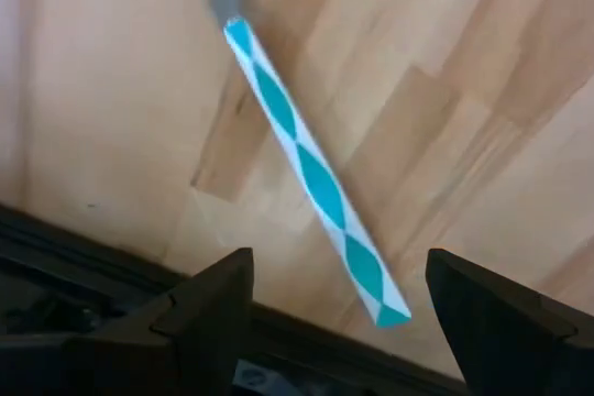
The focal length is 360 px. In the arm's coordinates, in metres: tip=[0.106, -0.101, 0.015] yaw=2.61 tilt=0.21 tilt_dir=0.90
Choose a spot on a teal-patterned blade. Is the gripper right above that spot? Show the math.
Teal-patterned blade: at (377, 290)
Going straight down, the gripper lands at: (339, 233)
Offset right in the image ≈ 0.015 m
Offset up in the image ≈ -0.027 m
Image right, in the arm's axes = (cos(yaw), sin(yaw)) = (cos(2.61), sin(2.61)) = (-0.862, 0.507)
Image up, in the arm's axes = (-sin(yaw), cos(yaw)) = (-0.507, -0.862)
Move = offset right × image right + offset up × image up = 0.015 × (-0.862, 0.507) + (-0.027) × (-0.507, -0.862) = (0.001, 0.031) m
Target = tip + move = (0.106, -0.101) + (0.001, 0.031) = (0.107, -0.070) m
Distance to move = √(0.001² + 0.031²) = 0.031 m
Lined up (within 0.02 m)? 0.031 ≥ 0.02, so no
